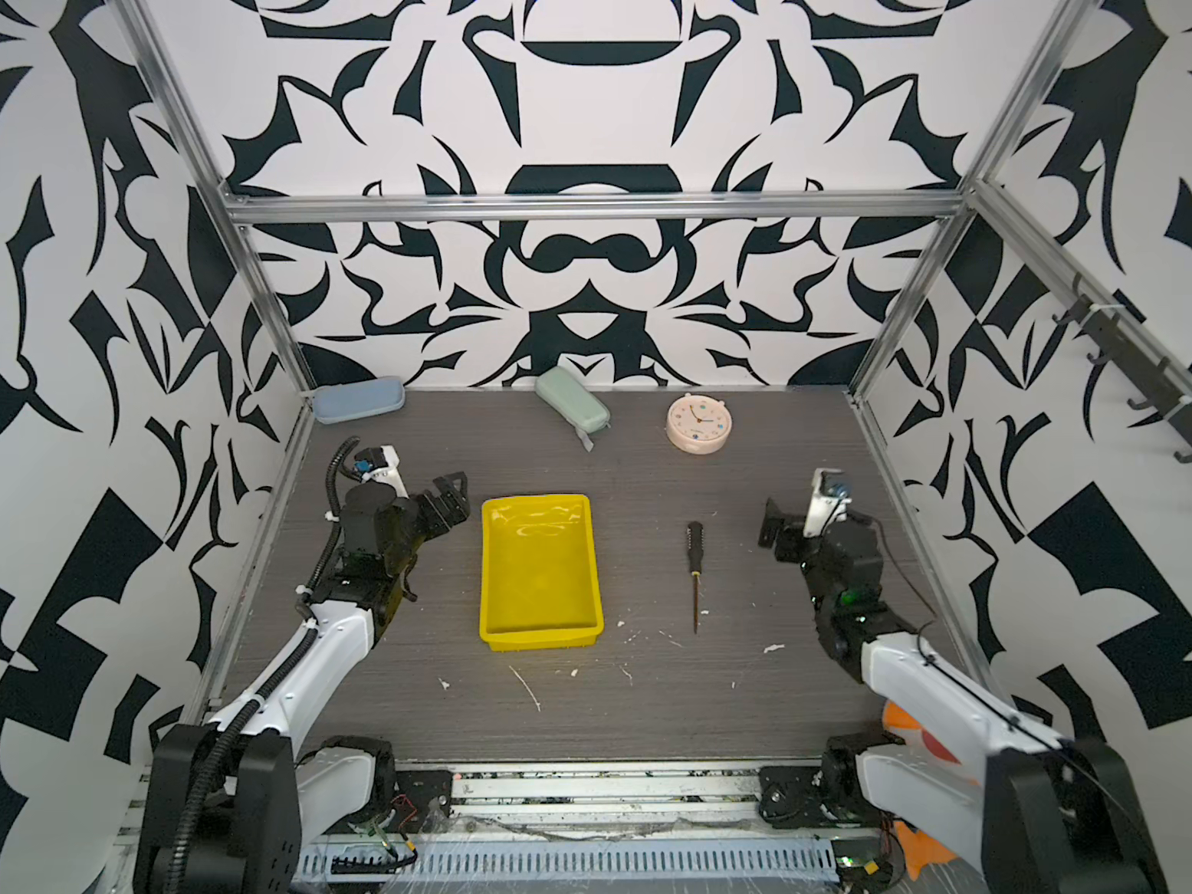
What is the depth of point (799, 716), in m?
0.827
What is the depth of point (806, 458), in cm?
112.7
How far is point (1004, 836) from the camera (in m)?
0.430
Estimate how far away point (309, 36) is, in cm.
78.9
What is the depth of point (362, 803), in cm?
62.6
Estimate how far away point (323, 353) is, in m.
1.193
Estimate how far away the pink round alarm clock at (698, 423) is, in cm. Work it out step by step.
True span ~ 13.8 cm
Edge pixels: (664, 423), (733, 423)
Span in the image = 733 - 664 = 69 px
Focal length ~ 580 px
Depth = focal length * true span / span in the image = 580 * 13.8 / 69 = 116.0 cm
